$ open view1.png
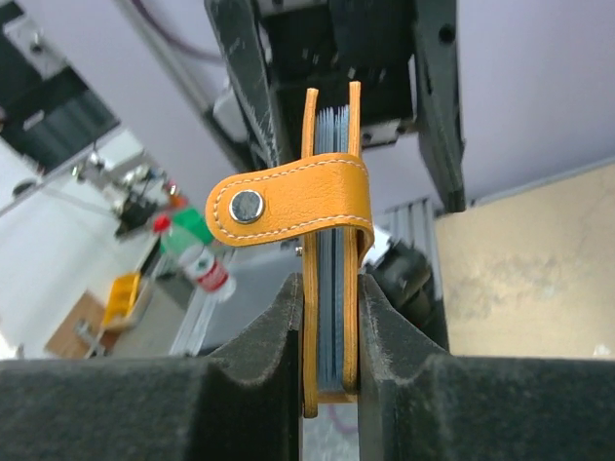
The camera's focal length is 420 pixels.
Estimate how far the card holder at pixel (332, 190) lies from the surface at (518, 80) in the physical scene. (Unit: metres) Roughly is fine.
About 0.69m

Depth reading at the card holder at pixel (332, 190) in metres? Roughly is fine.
About 0.12m

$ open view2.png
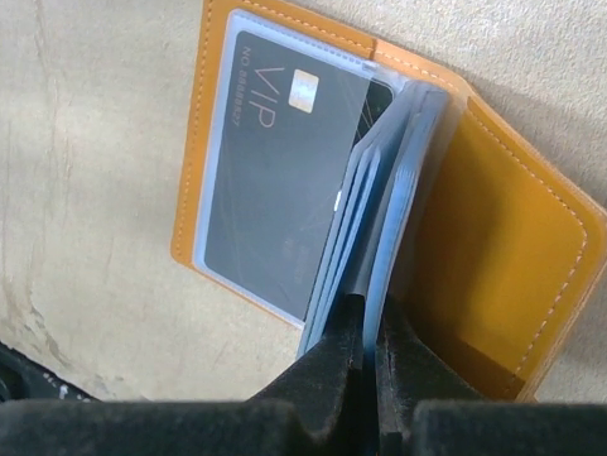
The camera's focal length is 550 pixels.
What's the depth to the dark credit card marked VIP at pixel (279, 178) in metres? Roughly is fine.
About 0.18m

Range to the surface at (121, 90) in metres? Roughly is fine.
About 0.23m

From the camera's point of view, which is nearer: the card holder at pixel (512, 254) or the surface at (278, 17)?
The card holder at pixel (512, 254)

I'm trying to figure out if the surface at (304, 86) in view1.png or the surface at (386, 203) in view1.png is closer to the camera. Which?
The surface at (304, 86) in view1.png

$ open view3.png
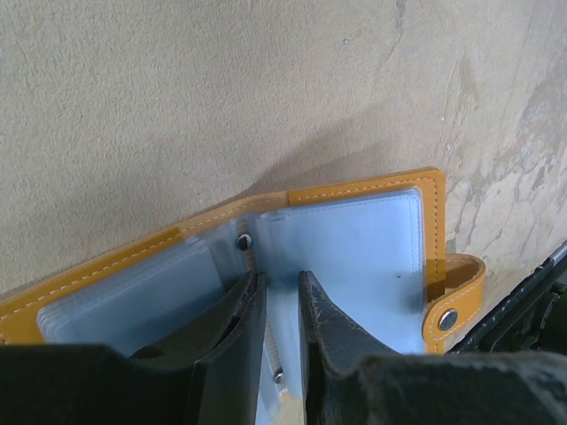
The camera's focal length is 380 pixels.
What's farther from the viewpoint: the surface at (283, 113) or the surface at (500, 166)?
The surface at (500, 166)

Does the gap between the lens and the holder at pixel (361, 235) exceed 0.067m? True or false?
True

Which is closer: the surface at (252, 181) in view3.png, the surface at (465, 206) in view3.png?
The surface at (252, 181) in view3.png

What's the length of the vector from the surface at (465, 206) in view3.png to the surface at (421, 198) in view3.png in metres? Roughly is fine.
About 0.12m

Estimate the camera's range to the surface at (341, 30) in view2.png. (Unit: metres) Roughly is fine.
About 0.16m

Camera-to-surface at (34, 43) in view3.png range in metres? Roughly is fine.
About 0.10m

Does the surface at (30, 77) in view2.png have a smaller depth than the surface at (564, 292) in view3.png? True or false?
True

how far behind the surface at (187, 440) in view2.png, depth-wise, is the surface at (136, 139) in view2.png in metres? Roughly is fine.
About 0.20m

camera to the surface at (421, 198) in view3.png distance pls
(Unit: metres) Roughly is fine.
About 0.14m

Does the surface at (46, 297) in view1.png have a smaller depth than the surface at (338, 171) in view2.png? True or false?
False

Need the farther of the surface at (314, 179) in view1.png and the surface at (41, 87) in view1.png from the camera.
The surface at (41, 87) in view1.png

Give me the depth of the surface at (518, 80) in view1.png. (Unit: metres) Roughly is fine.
About 0.67m

